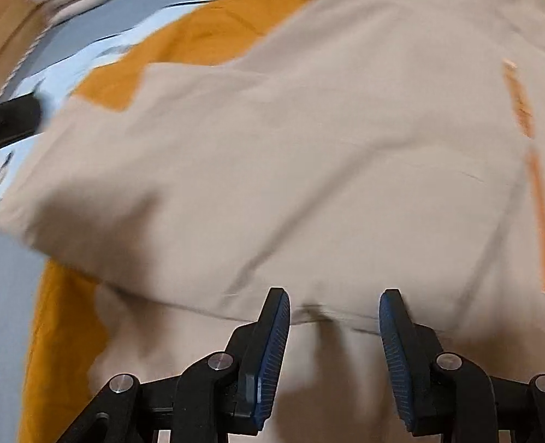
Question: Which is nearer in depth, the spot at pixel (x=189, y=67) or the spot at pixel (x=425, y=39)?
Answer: the spot at pixel (x=425, y=39)

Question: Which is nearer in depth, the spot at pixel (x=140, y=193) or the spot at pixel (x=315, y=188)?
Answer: the spot at pixel (x=315, y=188)

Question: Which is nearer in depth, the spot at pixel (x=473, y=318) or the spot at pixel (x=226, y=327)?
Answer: the spot at pixel (x=473, y=318)

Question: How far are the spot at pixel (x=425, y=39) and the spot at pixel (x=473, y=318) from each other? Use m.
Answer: 0.191m

